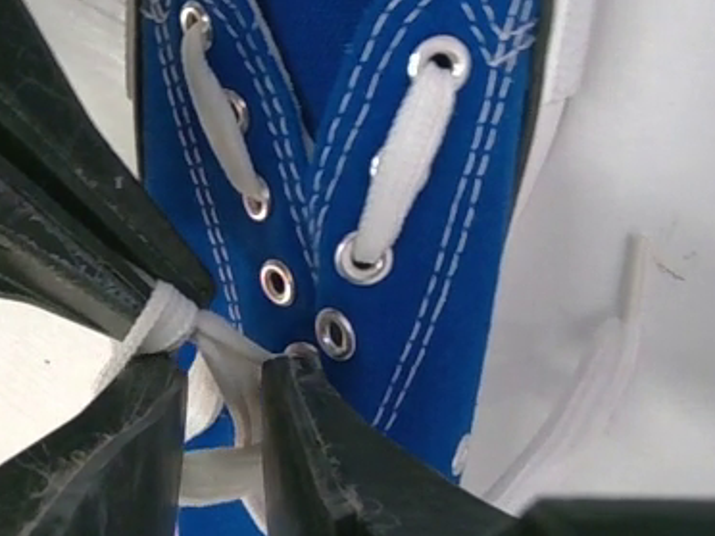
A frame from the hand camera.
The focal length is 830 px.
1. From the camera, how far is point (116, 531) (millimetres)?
Depth: 86 mm.
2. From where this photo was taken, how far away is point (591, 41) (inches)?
It's roughly 7 in from the lens.
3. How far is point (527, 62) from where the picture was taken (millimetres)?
Approximately 141 mm.
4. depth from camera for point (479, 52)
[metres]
Approximately 0.13 m.
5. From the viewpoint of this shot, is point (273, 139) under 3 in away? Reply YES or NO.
NO.
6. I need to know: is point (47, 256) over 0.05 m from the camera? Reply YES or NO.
YES.
